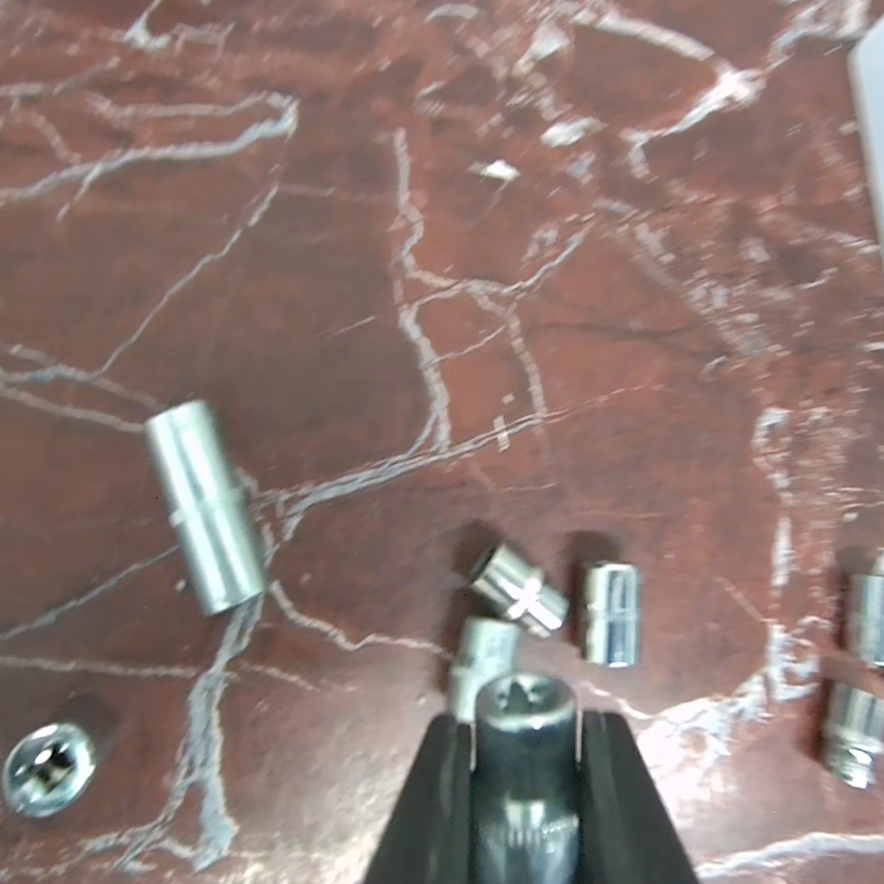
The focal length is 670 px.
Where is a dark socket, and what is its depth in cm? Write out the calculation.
Pixel: (523, 810)
Edge pixels: (472, 796), (579, 797)
Size in pixels = sqrt((579 - 472)**2 + (797 - 796)**2) = 107 px
Real size ~ 1.2 cm
Depth = focal length * real size / size in pixels = 670 * 1.2 / 107 = 7.5 cm
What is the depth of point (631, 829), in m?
0.07
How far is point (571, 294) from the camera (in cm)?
21.7
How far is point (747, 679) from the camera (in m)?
0.21
